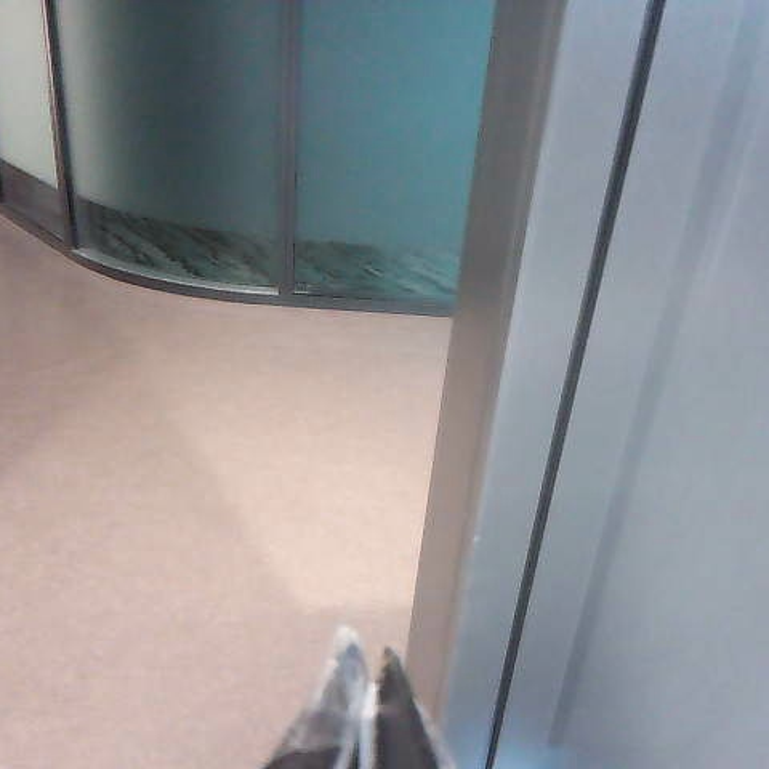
The fingertips would draw level with the grey metal post at (470, 402) after a forward move of 18 cm.
The left/right displacement of the grey metal post at (470, 402) relative to the tool tip is 2 cm right.
